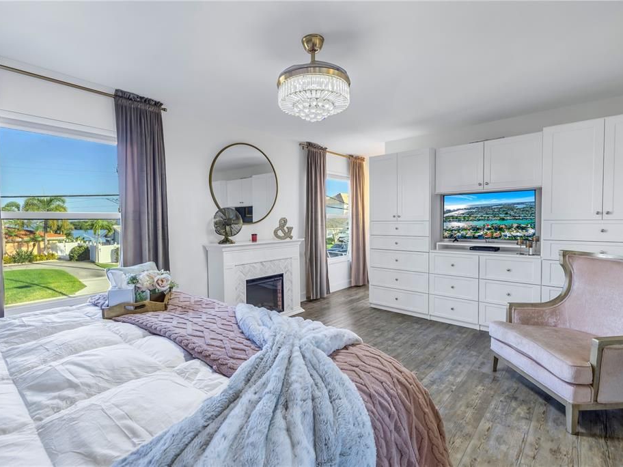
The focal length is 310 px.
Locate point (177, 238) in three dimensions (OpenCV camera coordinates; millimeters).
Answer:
(-1457, 55, 3338)

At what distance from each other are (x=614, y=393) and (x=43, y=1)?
3979 millimetres

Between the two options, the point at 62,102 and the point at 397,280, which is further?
the point at 397,280

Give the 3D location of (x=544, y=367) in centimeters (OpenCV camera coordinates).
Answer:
(155, 89, 202)

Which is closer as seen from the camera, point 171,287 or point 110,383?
point 110,383

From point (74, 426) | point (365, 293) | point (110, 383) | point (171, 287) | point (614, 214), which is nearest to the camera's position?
point (74, 426)

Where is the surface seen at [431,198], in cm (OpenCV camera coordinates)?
(153, -45, 389)

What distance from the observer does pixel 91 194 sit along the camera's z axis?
111 inches

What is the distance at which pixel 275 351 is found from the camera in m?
1.12

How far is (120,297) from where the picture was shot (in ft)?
6.22

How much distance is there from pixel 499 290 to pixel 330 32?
307cm

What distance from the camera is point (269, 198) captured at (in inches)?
171

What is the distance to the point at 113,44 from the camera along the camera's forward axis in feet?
6.85

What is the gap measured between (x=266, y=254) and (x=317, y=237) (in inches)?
47.1

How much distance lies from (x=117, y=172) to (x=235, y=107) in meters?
1.32

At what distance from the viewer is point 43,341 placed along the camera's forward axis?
1389 mm

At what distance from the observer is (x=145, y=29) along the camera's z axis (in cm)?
193

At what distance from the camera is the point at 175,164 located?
332 centimetres

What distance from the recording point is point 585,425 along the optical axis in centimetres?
188

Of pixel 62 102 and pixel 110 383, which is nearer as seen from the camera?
pixel 110 383

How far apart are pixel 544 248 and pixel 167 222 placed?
3.86m

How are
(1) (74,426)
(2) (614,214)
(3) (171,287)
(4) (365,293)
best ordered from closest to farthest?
(1) (74,426)
(3) (171,287)
(2) (614,214)
(4) (365,293)

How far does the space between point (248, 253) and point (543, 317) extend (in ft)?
9.70
